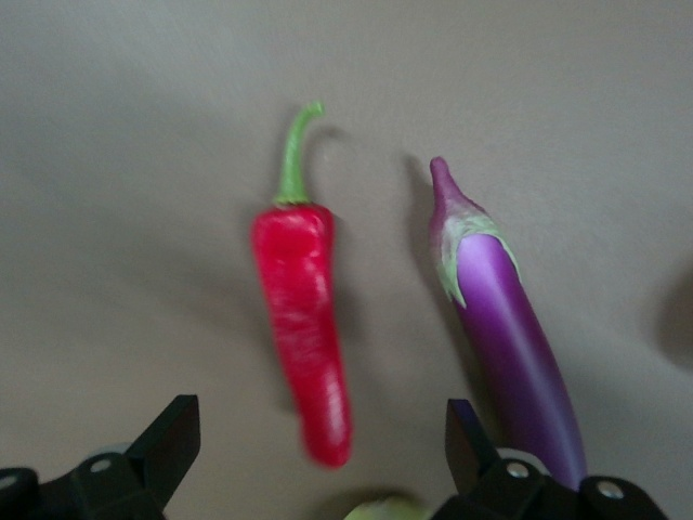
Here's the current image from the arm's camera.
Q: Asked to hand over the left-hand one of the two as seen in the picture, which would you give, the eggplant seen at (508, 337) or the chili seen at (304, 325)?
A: The chili.
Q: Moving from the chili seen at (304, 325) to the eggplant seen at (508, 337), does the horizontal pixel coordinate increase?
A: Yes.
